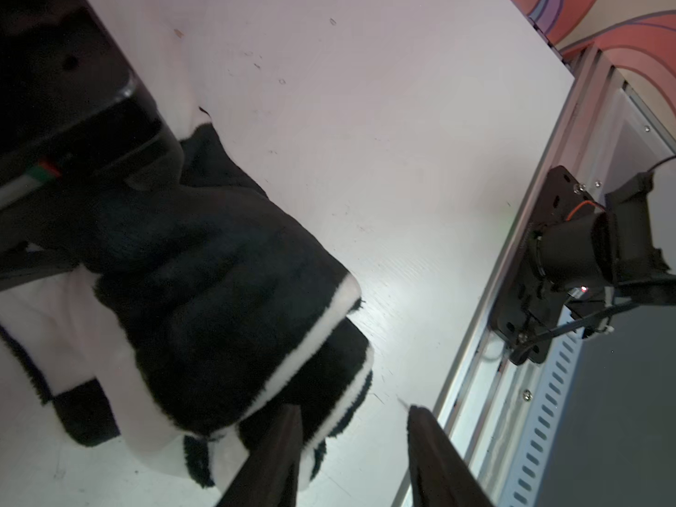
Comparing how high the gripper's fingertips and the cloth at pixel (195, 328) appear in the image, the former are lower.
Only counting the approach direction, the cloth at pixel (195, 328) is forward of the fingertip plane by 2.5 centimeters.
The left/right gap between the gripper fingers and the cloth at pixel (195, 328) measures 5.6 centimeters left.
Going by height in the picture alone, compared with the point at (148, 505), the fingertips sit higher.
